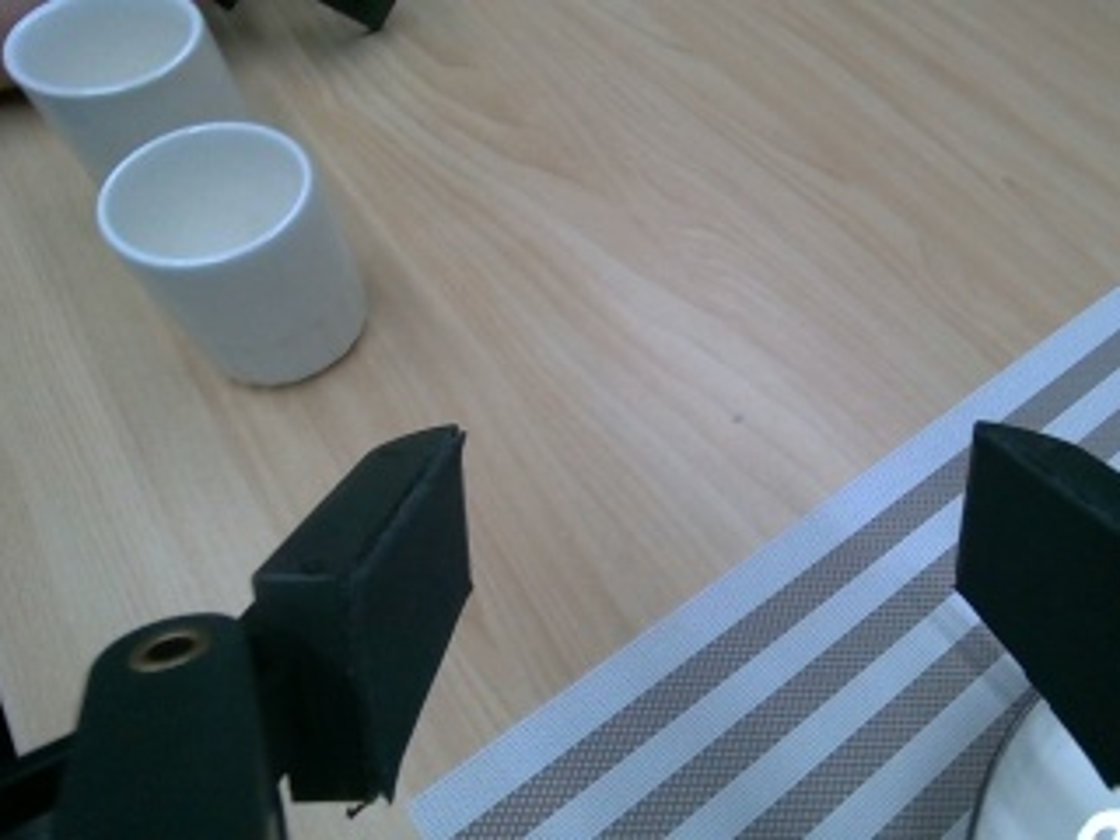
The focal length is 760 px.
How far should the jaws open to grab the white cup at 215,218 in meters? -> To fit around the white cup at 215,218, the fingers should spread 0.059 m.
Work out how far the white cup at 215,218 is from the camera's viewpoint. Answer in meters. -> Relative to the camera, the white cup at 215,218 sits at a depth of 0.257 m.
